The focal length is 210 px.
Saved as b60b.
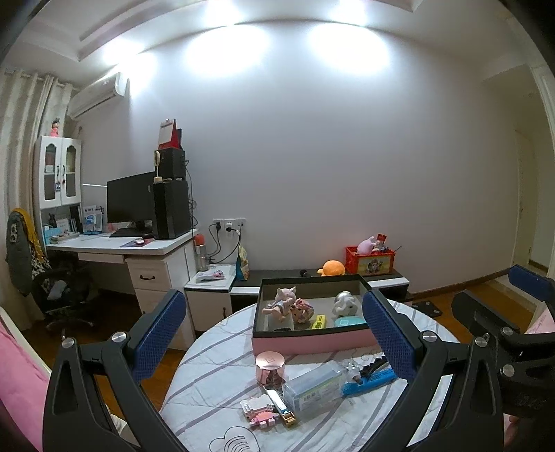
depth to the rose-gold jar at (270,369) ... 263 millimetres.
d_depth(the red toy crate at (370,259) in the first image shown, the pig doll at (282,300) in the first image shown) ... 925 millimetres.
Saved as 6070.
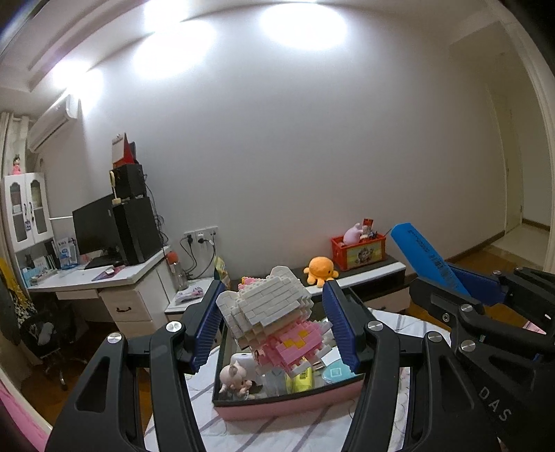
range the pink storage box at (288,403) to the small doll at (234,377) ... 82 millimetres.
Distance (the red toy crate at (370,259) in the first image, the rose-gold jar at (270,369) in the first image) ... 1239 millimetres.
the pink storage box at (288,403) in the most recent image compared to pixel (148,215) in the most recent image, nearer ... The pink storage box at (288,403) in the most recent image.
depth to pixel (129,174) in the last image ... 1007 millimetres.
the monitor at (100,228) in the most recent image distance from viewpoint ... 1135 millimetres.
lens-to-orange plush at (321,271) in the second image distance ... 1144 millimetres.
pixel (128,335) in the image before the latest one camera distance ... 63 millimetres.
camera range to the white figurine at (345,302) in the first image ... 435 millimetres.
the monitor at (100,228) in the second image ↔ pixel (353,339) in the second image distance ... 1625 millimetres.
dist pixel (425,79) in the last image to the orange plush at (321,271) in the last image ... 1942 millimetres.
